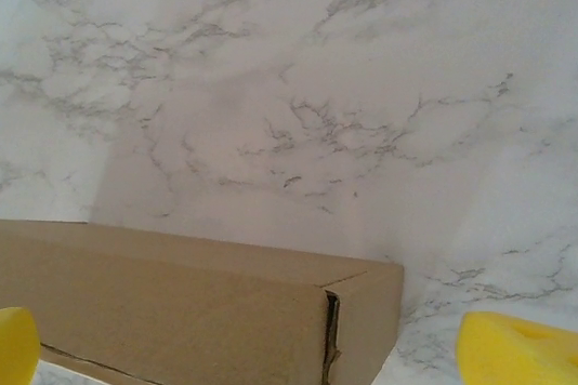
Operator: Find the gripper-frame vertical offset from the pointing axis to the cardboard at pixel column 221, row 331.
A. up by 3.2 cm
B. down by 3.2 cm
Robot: B. down by 3.2 cm
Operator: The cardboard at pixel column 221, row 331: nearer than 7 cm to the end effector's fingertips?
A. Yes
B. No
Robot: A. Yes
